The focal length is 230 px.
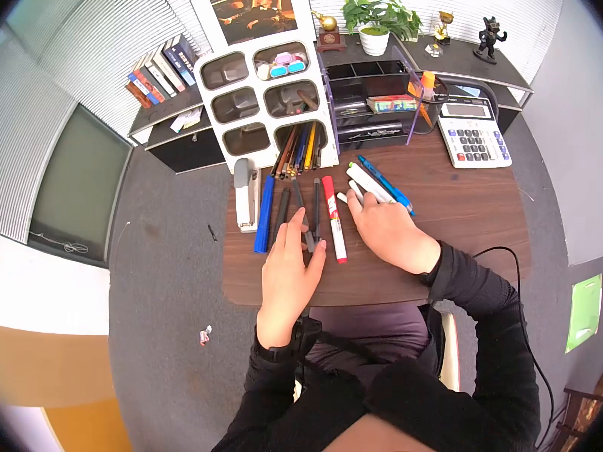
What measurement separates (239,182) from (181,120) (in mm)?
1011

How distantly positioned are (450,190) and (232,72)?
1.558 feet

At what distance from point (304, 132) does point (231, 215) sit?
198 mm

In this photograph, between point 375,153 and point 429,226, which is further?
point 375,153

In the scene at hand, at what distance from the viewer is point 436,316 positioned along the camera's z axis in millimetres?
560

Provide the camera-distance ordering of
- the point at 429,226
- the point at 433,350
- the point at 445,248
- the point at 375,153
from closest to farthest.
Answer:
the point at 445,248 → the point at 429,226 → the point at 375,153 → the point at 433,350

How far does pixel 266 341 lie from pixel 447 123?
0.490 m

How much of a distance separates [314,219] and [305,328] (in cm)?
17.0

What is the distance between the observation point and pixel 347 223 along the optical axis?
0.376 meters

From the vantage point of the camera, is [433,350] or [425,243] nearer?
[425,243]

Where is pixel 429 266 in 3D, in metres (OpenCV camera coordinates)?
(0.156, 0.050, 0.249)

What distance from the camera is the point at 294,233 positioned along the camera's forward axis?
0.298m

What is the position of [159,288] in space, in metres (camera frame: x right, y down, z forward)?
(-0.911, 0.412, 1.251)

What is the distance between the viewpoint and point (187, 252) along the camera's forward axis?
125.9 cm

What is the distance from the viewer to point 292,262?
0.916 ft

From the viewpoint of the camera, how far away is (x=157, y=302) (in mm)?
1231

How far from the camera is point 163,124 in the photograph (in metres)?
1.071

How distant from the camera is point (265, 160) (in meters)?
0.415

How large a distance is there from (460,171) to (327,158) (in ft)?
0.824

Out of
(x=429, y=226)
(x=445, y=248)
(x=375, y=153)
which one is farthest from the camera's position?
(x=375, y=153)

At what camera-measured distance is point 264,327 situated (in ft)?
0.906

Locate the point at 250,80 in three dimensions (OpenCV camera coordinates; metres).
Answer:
(-0.079, -0.223, 0.299)
